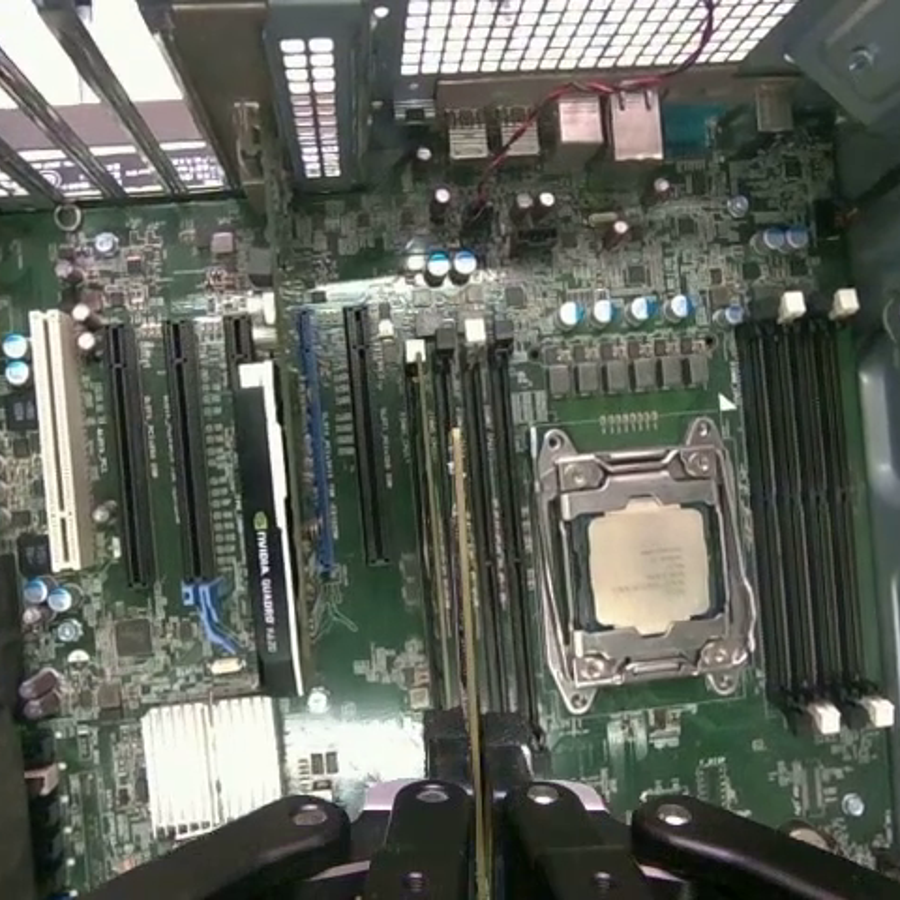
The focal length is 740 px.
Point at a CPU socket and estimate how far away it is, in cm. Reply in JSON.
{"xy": [644, 585], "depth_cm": 26.5}
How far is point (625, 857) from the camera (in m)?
0.094
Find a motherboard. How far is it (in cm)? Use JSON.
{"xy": [336, 467], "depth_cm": 26.2}
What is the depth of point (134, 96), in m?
0.190
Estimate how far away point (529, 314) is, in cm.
26.9
